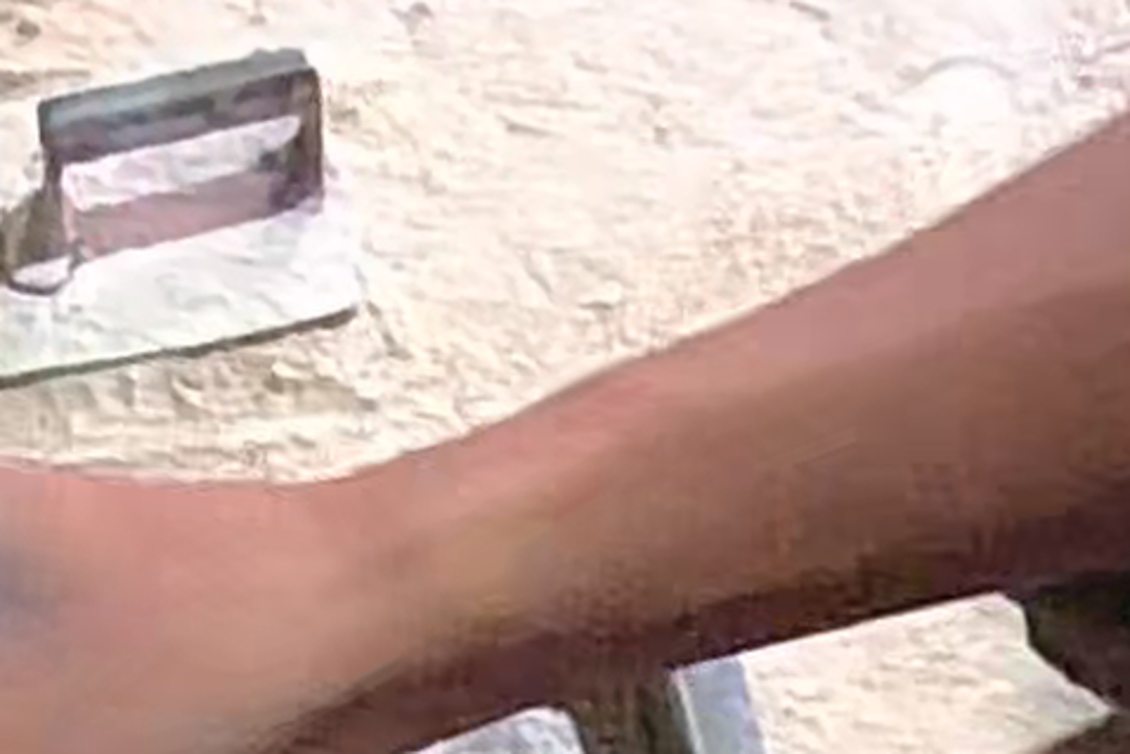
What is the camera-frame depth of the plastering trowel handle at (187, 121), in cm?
71.9
